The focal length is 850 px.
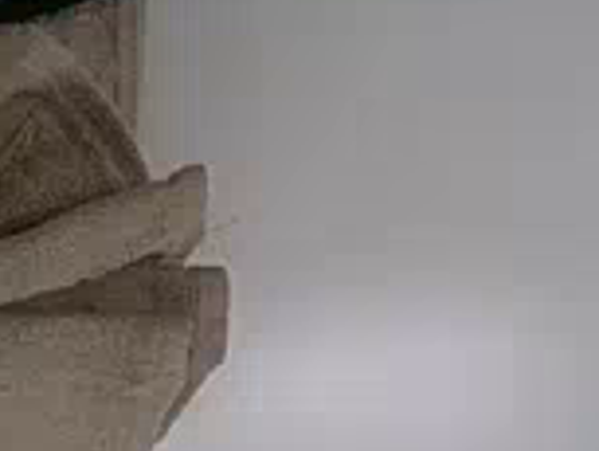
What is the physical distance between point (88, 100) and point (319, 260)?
5.20 inches

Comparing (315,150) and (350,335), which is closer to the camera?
(315,150)

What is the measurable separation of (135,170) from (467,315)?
198mm

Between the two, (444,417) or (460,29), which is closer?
(460,29)

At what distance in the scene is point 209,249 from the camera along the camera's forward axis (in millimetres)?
363

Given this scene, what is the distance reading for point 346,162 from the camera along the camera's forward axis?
1.229ft

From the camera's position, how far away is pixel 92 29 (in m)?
0.306

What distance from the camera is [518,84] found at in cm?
39.4

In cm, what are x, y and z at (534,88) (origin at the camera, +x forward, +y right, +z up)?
(39.8, 10.0, 5.8)

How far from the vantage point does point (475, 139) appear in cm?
39.7

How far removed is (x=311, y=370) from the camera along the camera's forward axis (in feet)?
1.357

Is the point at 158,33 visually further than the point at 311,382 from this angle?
No

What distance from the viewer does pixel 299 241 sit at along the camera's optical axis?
0.381 meters

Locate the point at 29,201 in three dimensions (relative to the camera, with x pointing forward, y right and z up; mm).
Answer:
(302, -99, 9)

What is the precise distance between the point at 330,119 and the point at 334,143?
0.011 m

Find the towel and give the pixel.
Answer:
(45, 260)

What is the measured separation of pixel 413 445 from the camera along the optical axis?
1.518 feet

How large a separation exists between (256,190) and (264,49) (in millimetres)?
58
